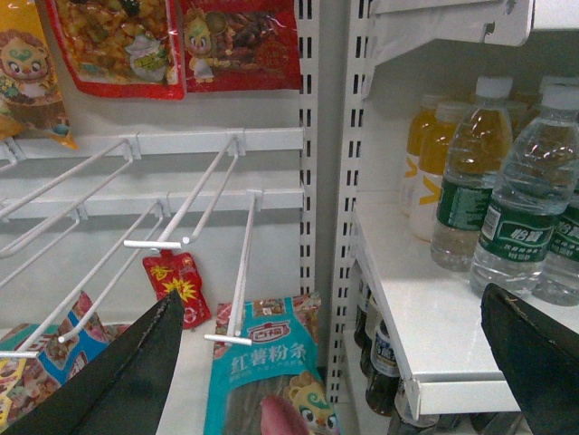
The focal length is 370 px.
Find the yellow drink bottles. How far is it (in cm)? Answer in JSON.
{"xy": [425, 168], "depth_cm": 46.1}
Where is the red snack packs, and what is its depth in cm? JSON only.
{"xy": [240, 41], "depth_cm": 42.8}
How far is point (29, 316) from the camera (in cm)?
67.8
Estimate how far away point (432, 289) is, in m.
0.418
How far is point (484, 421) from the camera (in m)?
0.545
